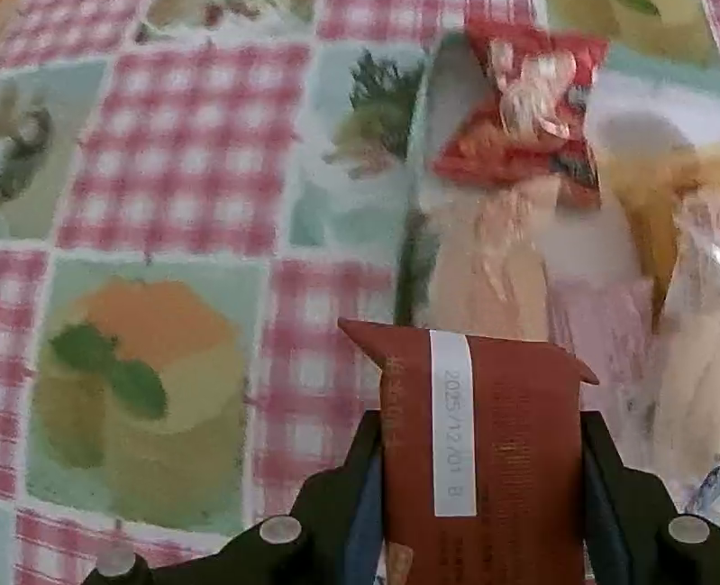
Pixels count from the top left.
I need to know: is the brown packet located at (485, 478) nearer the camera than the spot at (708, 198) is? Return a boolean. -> true
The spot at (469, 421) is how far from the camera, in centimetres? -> It's roughly 9.9cm from the lens.
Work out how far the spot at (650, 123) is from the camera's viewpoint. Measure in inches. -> 9.8in, roughly.
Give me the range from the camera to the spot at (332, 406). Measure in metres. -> Around 0.219m.
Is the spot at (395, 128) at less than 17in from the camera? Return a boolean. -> true
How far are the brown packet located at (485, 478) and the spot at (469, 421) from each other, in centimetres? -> About 1.1cm, straight-line.
